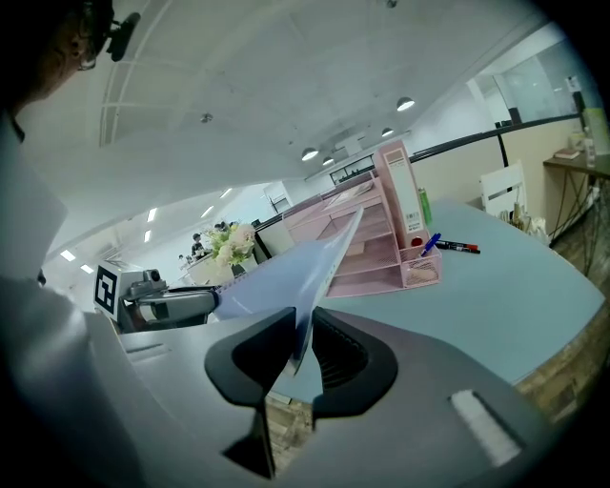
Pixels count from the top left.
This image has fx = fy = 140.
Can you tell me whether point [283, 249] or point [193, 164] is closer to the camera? It looks like point [283, 249] is nearer.
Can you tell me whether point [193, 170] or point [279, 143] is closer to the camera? It looks like point [193, 170] is nearer.
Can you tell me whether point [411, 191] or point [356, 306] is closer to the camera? It looks like point [411, 191] is nearer.
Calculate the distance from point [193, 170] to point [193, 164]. 113 millimeters or so.
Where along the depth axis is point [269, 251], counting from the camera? Depth: 1142 millimeters.
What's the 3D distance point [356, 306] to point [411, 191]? 302 millimeters or so.
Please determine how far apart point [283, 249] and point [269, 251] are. My estimate is 140 millimeters.
